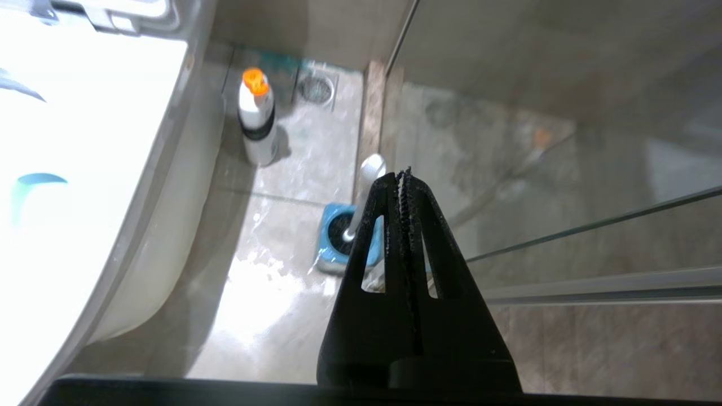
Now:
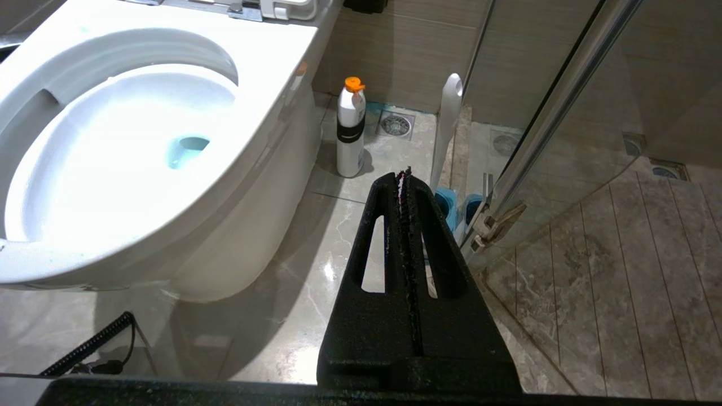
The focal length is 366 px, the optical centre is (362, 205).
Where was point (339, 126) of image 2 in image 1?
[243, 127]
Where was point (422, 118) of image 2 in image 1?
[346, 79]
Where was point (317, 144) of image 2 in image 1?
[220, 121]
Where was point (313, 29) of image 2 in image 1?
[184, 43]
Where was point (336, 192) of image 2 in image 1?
[248, 187]
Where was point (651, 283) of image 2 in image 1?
[559, 265]
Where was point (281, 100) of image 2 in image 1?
[143, 182]
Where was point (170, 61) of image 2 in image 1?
out of view
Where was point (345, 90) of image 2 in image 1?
[244, 88]
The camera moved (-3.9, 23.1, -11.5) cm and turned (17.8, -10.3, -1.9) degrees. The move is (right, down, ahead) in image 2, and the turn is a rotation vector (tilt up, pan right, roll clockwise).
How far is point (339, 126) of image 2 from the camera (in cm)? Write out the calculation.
Same point in image 1: (243, 127)
Lens distortion: small
Without the rotation = (243, 127) rotated by (-17.8, 10.3, 1.9) degrees = (315, 240)
Shift in y = 240 - 126 = 114 px
Pixels from centre = 240 - 205 = 35 px
Depth = (focal length · move down - pixels from centre · move ahead) / shift = (366 · 23.1 - 35 · (-11.5)) / 114 = (8454.6 - (-402.5)) / 114 = 8857.1 / 114 = 77.7 cm
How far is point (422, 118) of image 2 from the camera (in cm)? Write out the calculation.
Same point in image 1: (346, 79)
Lens distortion: small
Without the rotation = (346, 79) rotated by (-17.8, 10.3, 1.9) degrees = (414, 198)
Shift in y = 198 - 118 = 80 px
Pixels from centre = 198 - 205 = -7 px
Depth = (focal length · move down - pixels from centre · move ahead) / shift = (366 · 23.1 - (-7) · (-11.5)) / 80 = (8454.6 - 80.5) / 80 = 8374.1 / 80 = 104.7 cm
